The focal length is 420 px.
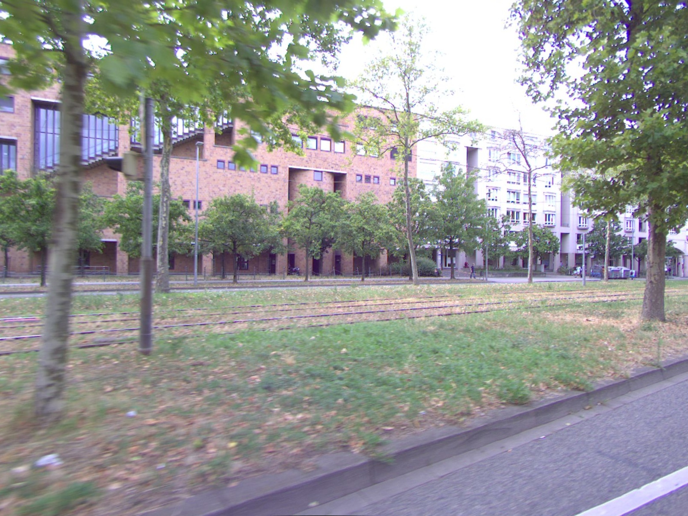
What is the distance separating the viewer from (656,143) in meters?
8.66

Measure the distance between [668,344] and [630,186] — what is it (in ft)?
11.6

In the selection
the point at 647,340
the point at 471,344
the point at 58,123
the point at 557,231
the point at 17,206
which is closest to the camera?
the point at 58,123

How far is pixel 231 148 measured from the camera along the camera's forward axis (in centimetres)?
460

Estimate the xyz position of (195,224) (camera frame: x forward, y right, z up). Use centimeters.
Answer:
(2644, -947, 202)

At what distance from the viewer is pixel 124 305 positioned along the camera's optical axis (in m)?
11.4

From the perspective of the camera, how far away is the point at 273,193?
1900 inches

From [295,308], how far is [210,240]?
23313mm

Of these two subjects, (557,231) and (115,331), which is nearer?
(115,331)

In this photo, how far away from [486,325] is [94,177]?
154ft

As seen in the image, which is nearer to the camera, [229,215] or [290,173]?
[229,215]

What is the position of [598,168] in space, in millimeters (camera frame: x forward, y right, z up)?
(10741, 6251, 2108)

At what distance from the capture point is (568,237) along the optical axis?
68351 millimetres

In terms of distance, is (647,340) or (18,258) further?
(18,258)

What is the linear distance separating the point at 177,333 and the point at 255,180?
41988mm

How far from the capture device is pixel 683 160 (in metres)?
9.75

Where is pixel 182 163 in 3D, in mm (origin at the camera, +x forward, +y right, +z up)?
(44080, -17120, 9634)

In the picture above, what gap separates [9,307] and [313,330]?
28.9 ft

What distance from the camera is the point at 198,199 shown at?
147ft

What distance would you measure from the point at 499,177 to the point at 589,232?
1517 cm

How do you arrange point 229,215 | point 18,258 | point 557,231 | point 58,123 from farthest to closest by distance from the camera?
point 557,231 > point 18,258 > point 229,215 > point 58,123

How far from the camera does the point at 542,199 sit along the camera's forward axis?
65692 mm

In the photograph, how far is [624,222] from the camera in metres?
73.4
